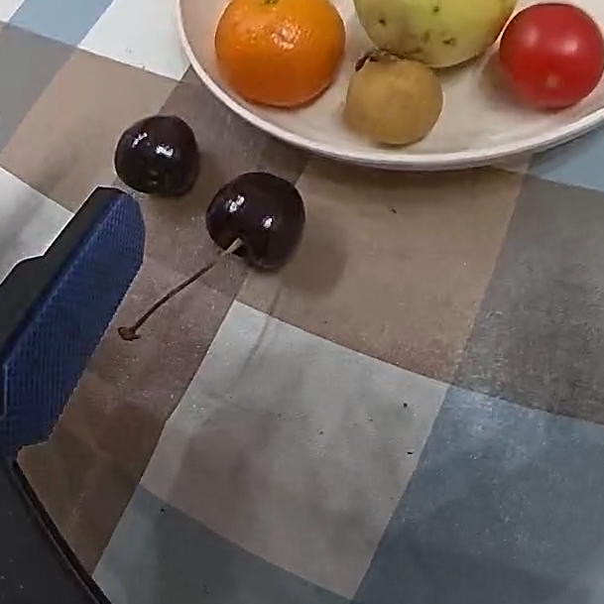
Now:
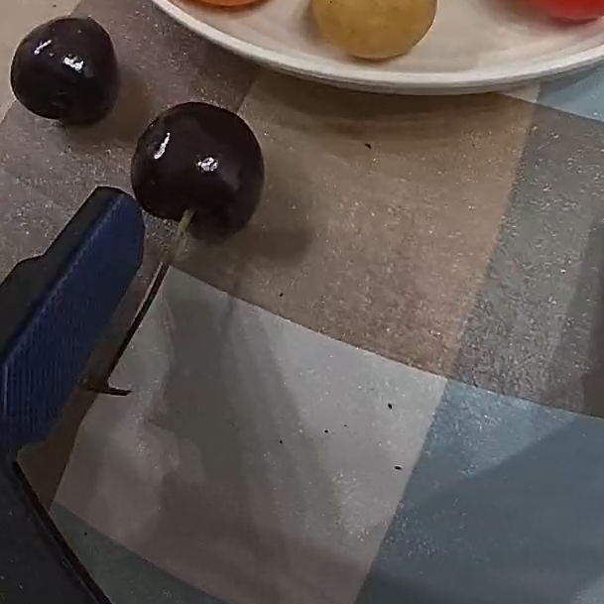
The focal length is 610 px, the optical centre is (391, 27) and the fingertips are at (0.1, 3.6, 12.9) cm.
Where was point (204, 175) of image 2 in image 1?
[255, 222]
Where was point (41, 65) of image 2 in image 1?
[138, 153]
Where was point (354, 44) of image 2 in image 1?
[378, 134]
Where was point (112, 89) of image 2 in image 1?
[195, 171]
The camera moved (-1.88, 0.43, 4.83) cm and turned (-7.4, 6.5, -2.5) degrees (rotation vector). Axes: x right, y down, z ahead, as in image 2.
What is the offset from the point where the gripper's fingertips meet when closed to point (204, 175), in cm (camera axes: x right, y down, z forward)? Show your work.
Same point in image 1: (255, 222)
Lens distortion: too large to triangulate
Estimated depth ≈ 12.4 cm
Right of the camera ≈ -4.0 cm
Down from the camera ≈ 3.2 cm
Offset = (right, down, depth) - fingertips = (-4.0, 3.2, 12.4) - (0.1, 3.6, 12.9) = (-4.1, -0.4, -0.5) cm
Is that point where the fingertips would close? maybe
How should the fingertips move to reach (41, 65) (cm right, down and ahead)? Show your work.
Same point in image 1: (138, 153)
Lens distortion: too large to triangulate
Estimated depth ≈ 14.8 cm
Right of the camera ≈ -9.7 cm
Down from the camera ≈ 1.1 cm
Offset = (right, down, depth) - fingertips = (-9.7, 1.1, 14.8) - (0.1, 3.6, 12.9) = (-9.8, -2.5, 1.9) cm
Is that point where the fingertips would close? no
